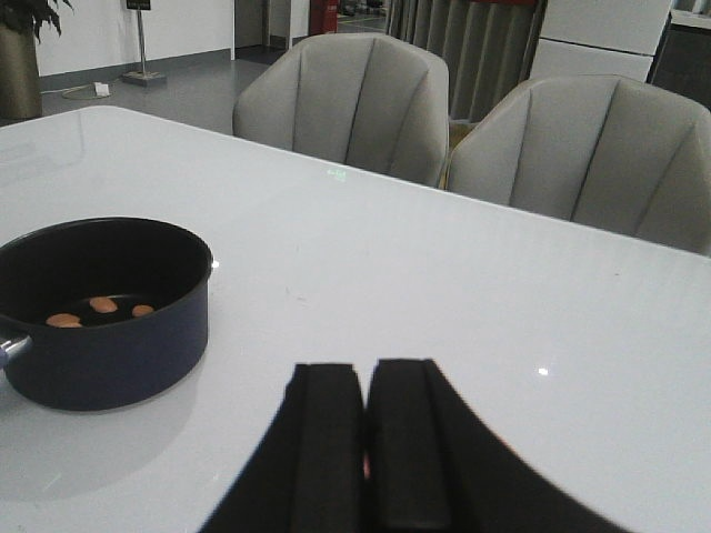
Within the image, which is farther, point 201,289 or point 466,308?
point 466,308

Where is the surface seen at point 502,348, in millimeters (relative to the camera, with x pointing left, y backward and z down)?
(-138, -528, 90)

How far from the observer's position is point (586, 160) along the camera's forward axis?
1027 mm

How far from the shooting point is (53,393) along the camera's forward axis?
0.394m

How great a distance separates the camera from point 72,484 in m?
0.357

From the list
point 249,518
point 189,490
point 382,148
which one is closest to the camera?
point 249,518

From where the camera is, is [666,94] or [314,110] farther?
[314,110]

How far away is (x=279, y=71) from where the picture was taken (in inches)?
45.83

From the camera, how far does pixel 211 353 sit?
48.0 cm

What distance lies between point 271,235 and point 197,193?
6.39 inches

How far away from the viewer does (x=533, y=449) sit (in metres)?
0.421

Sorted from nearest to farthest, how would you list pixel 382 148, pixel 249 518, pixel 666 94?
pixel 249 518
pixel 666 94
pixel 382 148

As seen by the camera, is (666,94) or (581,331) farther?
(666,94)

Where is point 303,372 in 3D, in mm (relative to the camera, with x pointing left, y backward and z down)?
(11, -110, 24)

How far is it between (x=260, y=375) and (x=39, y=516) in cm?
17.9

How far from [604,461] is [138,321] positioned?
35.9cm

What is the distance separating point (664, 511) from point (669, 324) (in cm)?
26.0

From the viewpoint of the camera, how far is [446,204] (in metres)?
0.816

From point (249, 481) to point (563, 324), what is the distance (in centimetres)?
54.5

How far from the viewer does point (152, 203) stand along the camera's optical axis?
733 millimetres

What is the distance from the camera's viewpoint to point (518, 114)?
1.028m

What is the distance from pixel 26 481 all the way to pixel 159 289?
20.4 centimetres

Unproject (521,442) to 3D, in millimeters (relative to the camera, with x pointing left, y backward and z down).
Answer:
(-126, -425, 145)
